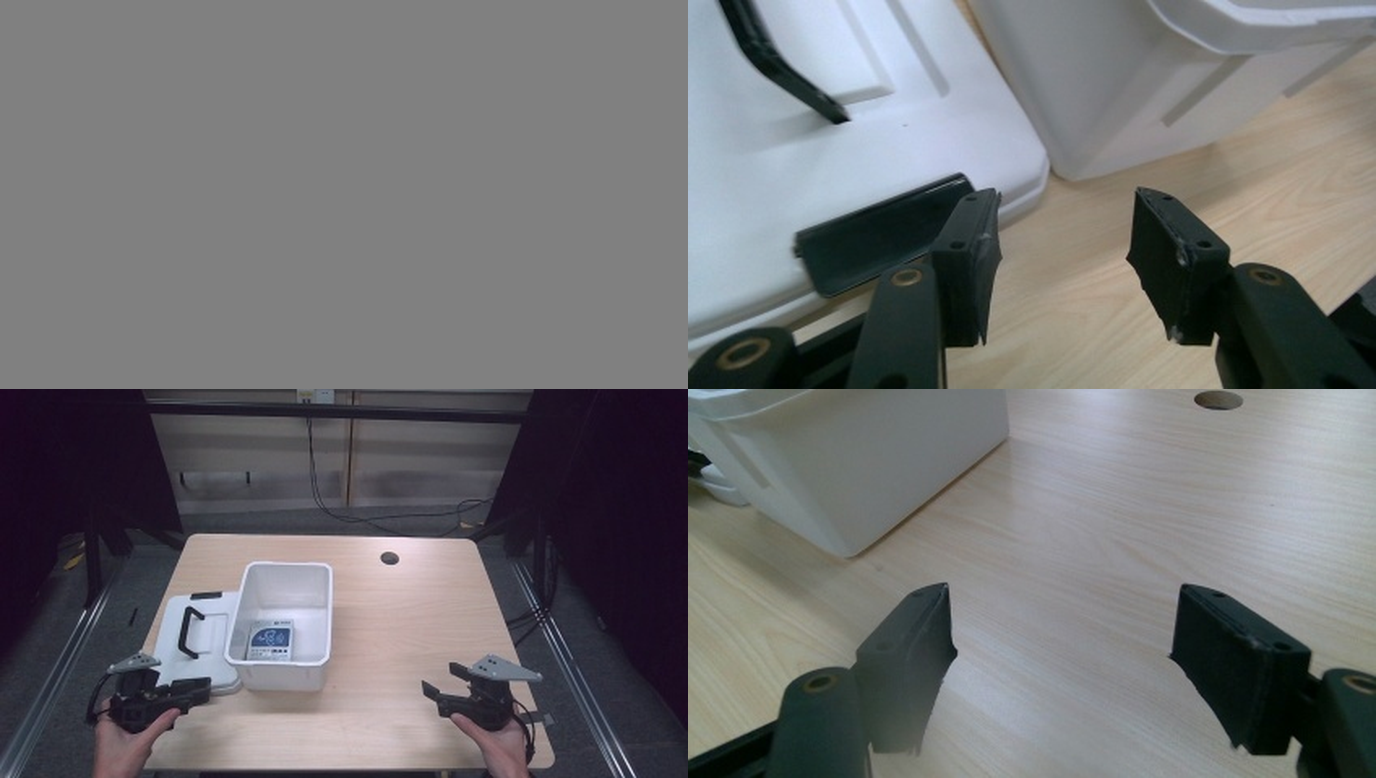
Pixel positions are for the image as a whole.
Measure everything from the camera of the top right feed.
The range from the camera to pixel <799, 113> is 15.1 cm.
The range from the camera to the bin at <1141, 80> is 13.2 cm.
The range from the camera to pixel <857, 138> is 15.4 cm.
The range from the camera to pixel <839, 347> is 6.5 cm.
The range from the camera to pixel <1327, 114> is 35.1 cm.
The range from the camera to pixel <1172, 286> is 7.8 cm.
